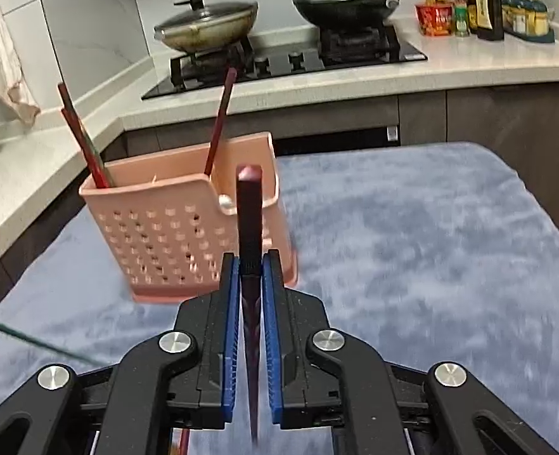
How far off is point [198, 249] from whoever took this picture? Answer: About 36.4 centimeters.
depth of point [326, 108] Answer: About 85.7 centimeters.
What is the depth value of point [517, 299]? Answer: About 30.8 centimeters.
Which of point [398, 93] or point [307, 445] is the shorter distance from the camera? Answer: Point [307, 445].
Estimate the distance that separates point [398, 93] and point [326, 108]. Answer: About 17.2 centimeters.
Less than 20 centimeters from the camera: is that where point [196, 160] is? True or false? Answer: False.
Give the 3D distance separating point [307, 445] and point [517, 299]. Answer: About 22.0 centimeters.
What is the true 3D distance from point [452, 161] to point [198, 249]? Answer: About 39.8 centimeters.
